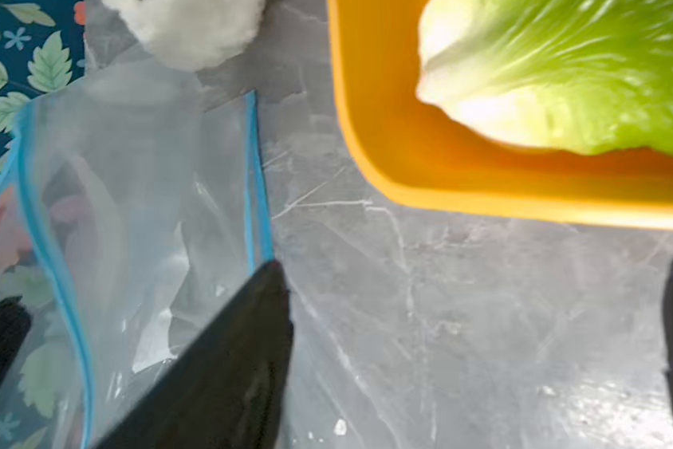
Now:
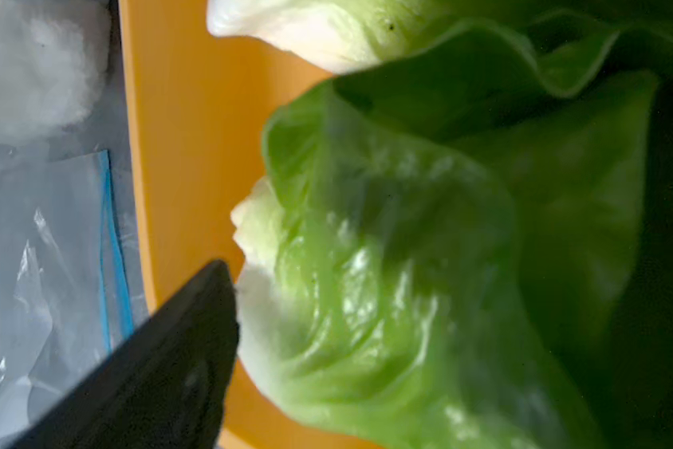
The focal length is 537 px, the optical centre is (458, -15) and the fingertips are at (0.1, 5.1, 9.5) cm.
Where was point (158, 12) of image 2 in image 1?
out of view
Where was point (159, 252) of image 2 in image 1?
[350, 85]
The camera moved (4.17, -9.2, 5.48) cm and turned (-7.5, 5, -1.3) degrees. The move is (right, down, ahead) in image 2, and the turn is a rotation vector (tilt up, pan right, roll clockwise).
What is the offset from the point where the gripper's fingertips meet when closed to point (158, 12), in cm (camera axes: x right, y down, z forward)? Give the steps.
Same point in image 1: out of view, so can't triangulate
Estimated depth ≈ 22.3 cm
Right of the camera ≈ -12.6 cm
Down from the camera ≈ 1.0 cm
From the fingertips = (right, down, depth) − fingertips = (-12.6, 1.0, 22.3) − (0.1, 5.1, 9.5) = (-12.7, -4.1, 12.8) cm
Would the fingertips close on that exact spot? no
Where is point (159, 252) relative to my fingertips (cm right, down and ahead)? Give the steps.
Same point in image 1: (350, 85)
Lens distortion: small
With the camera's turn undone = (350, 85) rotated by (7.5, -5, 1.3) degrees = (301, 12)
Shift in y = 12 − 252 = -240 px
Pixels from centre = 12 − (-15) = 27 px
Depth = (focal length × move down − pixels from centre × move ahead) ÷ shift = (537 × (-9.2) − 27 × 5.48) ÷ (-240) = (-4940.4 − 147.96) ÷ (-240) = -5088.36 ÷ (-240) = 21.2 cm
Right of the camera ≈ -11.9 cm
Down from the camera ≈ 9.9 cm
From the fingertips = (right, down, depth) − fingertips = (-11.9, 9.9, 21.2) − (0.1, 5.1, 9.5) = (-12.0, 4.8, 11.7) cm
Would the fingertips close on that exact spot? no
